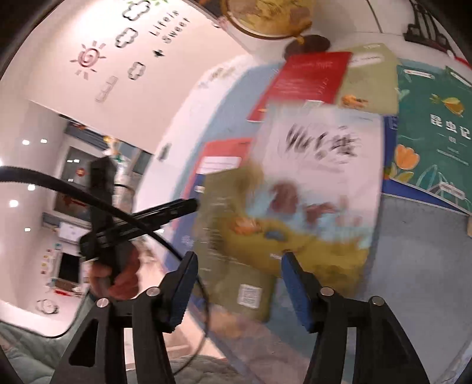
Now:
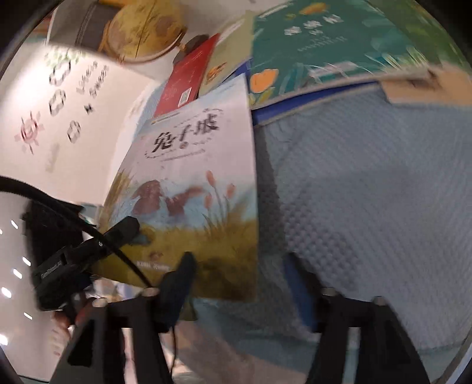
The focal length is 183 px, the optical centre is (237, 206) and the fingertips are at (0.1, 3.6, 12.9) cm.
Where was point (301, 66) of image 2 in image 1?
[436, 170]
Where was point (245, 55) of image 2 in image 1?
[391, 110]
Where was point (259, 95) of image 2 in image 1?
[400, 171]
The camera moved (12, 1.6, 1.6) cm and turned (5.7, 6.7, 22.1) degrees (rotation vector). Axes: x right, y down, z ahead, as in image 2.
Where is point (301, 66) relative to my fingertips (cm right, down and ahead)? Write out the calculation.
In image 1: (436, 170)
Lens distortion: too large to triangulate
Depth: about 12.2 cm
Right of the camera: about 5.8 cm
Down from the camera: about -12.7 cm
Offset = (right, down, depth) - fingertips = (5.8, -12.7, 12.2) - (0.1, 3.6, 12.9) = (5.7, -16.3, -0.7) cm
If I closed now, would that point be between the fingertips? no
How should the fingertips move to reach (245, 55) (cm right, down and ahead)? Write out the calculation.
In image 1: (391, 110)
Lens distortion: too large to triangulate
Depth: about 18.8 cm
Right of the camera: about 1.0 cm
Down from the camera: about -20.8 cm
Offset = (right, down, depth) - fingertips = (1.0, -20.8, 18.8) - (0.1, 3.6, 12.9) = (0.9, -24.4, 5.9) cm
If I closed now, would that point be between the fingertips? no
